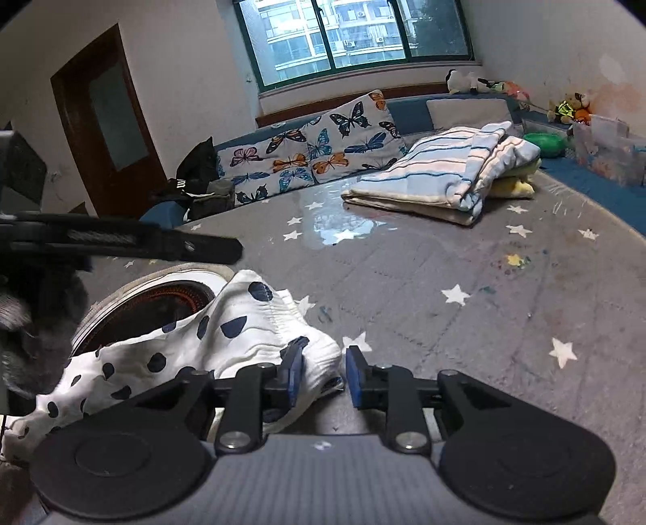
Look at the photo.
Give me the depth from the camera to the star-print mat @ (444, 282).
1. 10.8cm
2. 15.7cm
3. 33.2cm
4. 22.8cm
4
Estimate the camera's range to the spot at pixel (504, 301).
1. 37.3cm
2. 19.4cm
2
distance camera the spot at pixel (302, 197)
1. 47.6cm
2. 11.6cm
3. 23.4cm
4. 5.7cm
1
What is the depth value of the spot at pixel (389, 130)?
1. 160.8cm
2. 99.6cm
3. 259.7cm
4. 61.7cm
1
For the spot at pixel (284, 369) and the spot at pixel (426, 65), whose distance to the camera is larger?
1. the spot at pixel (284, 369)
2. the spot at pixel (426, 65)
2
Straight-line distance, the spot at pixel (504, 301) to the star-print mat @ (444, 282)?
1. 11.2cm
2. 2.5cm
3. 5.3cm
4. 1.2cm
3
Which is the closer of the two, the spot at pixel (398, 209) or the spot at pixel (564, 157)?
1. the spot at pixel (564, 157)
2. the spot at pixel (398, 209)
2
